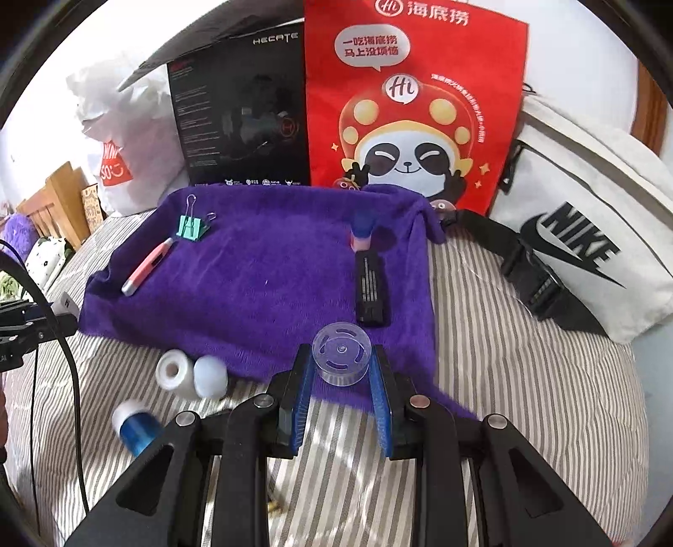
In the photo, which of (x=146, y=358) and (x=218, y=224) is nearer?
(x=146, y=358)

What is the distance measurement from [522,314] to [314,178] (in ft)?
0.92

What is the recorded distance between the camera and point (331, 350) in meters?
0.11

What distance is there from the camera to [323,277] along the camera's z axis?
0.23 metres

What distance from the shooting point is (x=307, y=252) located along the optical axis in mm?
252

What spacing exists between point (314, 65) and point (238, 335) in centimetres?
27.1

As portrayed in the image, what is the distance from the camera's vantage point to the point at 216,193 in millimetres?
294

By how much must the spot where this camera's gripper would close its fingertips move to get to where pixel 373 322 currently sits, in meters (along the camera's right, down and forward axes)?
(0.022, -0.010, 0.061)

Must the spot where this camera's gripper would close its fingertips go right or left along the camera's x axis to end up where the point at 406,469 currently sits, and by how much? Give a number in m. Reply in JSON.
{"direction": "right", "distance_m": 0.039}

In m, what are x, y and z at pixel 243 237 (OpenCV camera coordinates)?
(-0.109, -0.054, 0.271)

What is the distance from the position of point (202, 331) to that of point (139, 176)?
0.29 metres

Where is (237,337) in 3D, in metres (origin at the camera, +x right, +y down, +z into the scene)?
(-0.081, 0.040, 0.189)

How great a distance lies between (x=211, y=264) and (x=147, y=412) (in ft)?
0.53

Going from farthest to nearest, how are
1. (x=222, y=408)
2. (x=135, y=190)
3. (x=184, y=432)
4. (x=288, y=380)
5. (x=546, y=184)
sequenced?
(x=135, y=190) > (x=546, y=184) > (x=222, y=408) > (x=288, y=380) > (x=184, y=432)

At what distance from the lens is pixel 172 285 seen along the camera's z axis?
22.5 centimetres

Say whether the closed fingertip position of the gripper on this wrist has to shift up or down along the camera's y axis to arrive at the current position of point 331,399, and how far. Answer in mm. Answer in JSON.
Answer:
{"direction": "down", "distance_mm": 36}

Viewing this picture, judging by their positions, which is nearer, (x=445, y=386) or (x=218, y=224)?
(x=445, y=386)

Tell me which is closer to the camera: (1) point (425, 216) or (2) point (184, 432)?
(2) point (184, 432)

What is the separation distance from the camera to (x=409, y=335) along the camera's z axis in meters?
0.17

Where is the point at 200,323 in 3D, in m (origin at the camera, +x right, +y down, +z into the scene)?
(-0.121, 0.032, 0.196)

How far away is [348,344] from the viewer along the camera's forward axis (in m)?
0.11

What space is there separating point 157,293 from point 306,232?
174mm

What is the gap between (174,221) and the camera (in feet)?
0.94

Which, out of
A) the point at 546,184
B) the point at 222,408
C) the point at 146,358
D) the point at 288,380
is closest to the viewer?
the point at 288,380

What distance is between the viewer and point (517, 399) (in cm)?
15.2

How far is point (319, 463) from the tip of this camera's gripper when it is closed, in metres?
0.07

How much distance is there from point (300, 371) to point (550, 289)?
0.23 metres
